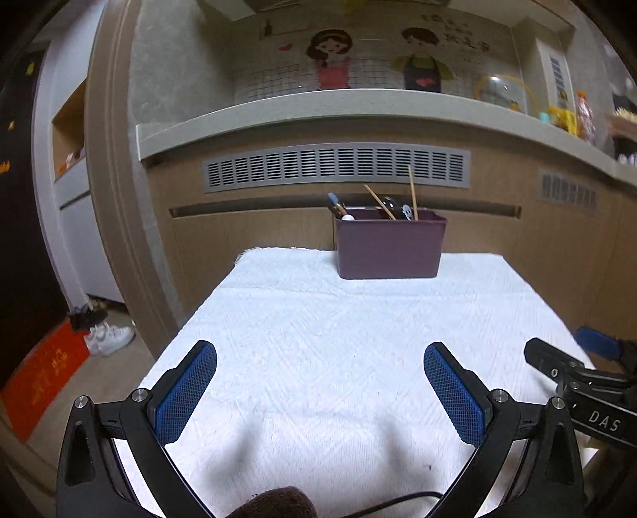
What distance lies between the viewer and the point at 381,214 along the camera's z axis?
0.43m

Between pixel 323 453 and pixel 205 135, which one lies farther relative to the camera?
pixel 205 135

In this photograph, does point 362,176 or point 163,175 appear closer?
point 362,176

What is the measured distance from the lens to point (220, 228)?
55.5 cm

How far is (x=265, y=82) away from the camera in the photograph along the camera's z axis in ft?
2.72

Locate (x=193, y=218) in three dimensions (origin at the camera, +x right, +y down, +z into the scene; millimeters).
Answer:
(-321, -131, 555)

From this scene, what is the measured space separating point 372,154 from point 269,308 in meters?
0.34

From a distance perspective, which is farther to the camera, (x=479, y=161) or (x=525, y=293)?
(x=479, y=161)

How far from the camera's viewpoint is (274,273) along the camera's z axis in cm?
44.1

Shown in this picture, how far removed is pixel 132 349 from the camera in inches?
36.34

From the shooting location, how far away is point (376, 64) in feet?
2.38

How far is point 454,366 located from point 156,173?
2.362ft

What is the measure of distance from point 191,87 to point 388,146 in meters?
0.73

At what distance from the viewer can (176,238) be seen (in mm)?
592

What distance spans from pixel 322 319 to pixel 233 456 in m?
0.20

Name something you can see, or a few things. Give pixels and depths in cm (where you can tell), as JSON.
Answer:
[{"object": "grey countertop ledge", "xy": [319, 108], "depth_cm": 38.0}, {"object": "cable", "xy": [411, 495]}, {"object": "blue-handled utensil", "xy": [335, 201], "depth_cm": 41.6}, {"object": "purple utensil holder", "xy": [389, 247], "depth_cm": 37.9}, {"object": "white cloth-covered table", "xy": [319, 339], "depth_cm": 28.7}, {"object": "red mat", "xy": [44, 379]}]

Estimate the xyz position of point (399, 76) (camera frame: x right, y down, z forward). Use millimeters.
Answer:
(329, -795, 733)

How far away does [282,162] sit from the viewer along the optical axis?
46.3 cm
